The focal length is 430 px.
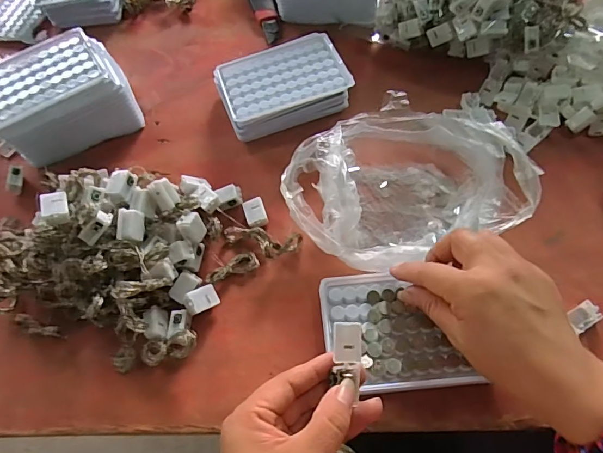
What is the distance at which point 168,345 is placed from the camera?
0.350 metres

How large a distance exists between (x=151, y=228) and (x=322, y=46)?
0.272 metres

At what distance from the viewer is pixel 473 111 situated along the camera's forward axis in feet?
1.542

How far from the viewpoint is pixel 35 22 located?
599 millimetres

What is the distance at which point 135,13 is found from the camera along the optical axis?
600 mm

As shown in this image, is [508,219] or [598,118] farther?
[598,118]

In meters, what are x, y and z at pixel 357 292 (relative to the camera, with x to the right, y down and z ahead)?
(0.048, 0.056, 0.369)

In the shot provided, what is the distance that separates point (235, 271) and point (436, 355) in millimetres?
184

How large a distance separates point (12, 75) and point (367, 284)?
1.364 ft

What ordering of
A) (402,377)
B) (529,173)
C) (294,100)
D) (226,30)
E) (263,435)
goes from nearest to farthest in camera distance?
1. (263,435)
2. (402,377)
3. (529,173)
4. (294,100)
5. (226,30)

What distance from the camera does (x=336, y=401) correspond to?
270 millimetres

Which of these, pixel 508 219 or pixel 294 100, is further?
pixel 294 100

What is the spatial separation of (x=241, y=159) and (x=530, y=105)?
31.7cm

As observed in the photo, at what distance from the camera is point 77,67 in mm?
446

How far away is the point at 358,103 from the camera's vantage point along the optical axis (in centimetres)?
49.6

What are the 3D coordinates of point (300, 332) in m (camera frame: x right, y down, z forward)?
(-0.001, 0.090, 0.367)

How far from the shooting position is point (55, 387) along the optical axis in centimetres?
35.6

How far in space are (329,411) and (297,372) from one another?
0.114ft

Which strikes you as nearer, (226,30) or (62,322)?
(62,322)

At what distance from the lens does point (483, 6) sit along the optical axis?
44.2cm

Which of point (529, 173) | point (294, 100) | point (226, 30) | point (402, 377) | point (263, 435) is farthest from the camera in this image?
point (226, 30)

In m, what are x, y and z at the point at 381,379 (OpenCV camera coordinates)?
(0.062, 0.118, 0.335)

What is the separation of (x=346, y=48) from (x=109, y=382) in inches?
17.82
